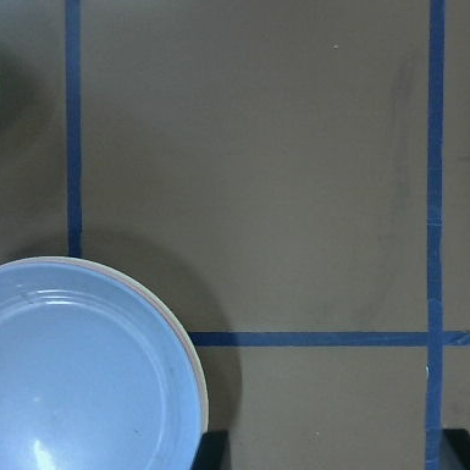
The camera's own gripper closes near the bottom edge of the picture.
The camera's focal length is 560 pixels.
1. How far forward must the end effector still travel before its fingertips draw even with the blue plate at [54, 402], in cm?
22.4
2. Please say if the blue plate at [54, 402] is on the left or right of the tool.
left
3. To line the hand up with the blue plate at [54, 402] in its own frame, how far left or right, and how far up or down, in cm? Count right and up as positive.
(-17.7, -6.4)
